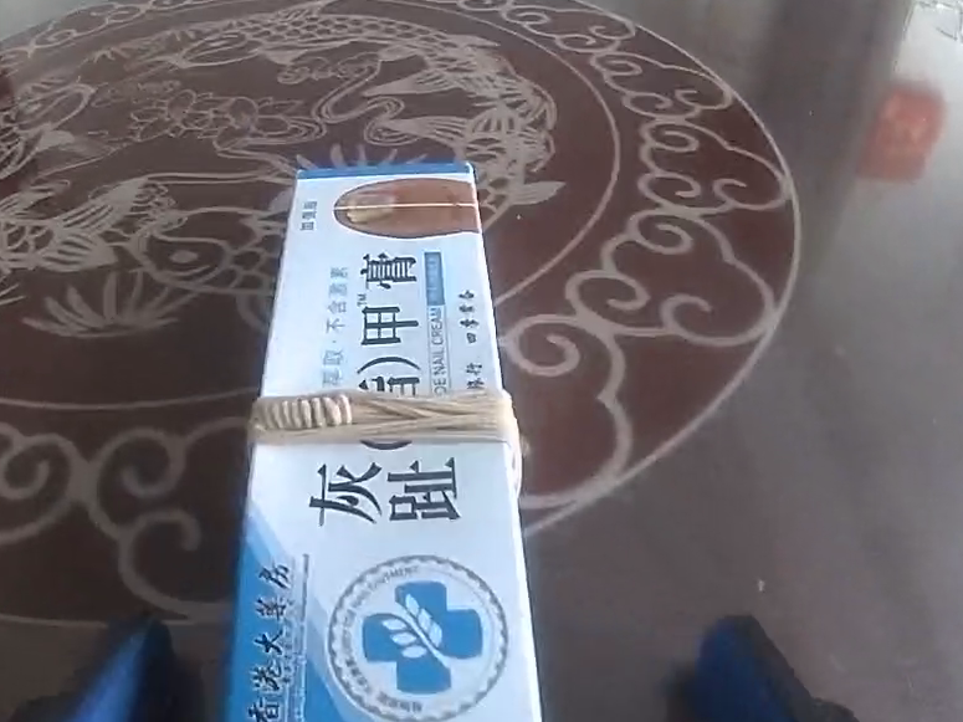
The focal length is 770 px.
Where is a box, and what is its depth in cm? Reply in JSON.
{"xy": [393, 547], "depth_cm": 10.6}
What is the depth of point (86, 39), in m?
0.287
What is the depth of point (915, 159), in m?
0.225
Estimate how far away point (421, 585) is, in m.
0.103
